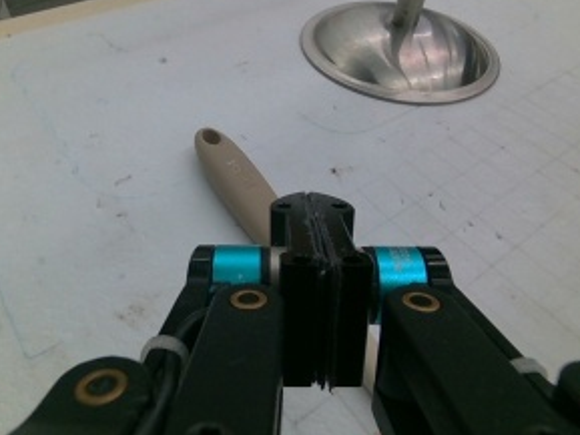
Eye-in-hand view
Input: Need the closer of the spot at pixel (366,57) and the spot at pixel (9,415) to the camera.
Output: the spot at pixel (9,415)
Input: i need the depth for the spot at pixel (534,337)
Use millimetres. A rough figure will do. Don't use digits.
Output: one hundred eighty-eight millimetres
Input: Judging by depth only, is the handle @ (237,175) nearer to the viewer than the spot at pixel (340,425)? (Y/N)
Don't guess: give none if it isn't shown.
Output: N
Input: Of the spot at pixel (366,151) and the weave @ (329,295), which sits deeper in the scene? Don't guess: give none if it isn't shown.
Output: none
